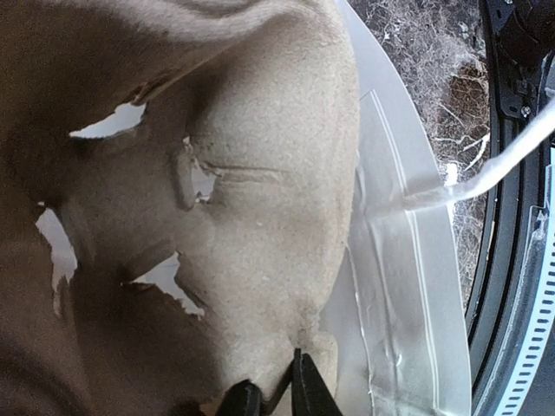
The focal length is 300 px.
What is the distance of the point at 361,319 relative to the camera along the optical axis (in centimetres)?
26.8

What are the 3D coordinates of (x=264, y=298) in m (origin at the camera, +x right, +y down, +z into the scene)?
(-0.002, 0.028, 0.089)

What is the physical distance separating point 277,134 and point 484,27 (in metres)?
0.383

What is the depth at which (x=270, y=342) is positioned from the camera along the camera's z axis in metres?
0.079

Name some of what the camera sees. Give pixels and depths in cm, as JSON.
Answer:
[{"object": "brown pulp tray", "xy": [261, 199], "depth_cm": 10.1}]

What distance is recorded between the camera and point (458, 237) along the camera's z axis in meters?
0.263

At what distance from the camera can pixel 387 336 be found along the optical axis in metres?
0.259

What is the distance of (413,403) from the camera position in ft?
0.754

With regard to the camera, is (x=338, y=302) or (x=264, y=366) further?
(x=338, y=302)

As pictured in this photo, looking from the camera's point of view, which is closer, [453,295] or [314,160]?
[314,160]

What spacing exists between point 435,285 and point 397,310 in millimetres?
47

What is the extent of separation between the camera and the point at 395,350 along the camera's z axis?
0.832 ft

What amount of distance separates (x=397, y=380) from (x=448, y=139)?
25.3cm

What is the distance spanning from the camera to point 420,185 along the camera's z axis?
26.9cm

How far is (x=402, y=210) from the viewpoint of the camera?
26.7 cm

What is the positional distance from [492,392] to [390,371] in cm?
14.6

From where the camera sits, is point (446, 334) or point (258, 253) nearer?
point (258, 253)

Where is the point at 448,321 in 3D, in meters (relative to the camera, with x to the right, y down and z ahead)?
(0.183, 0.115, 0.252)
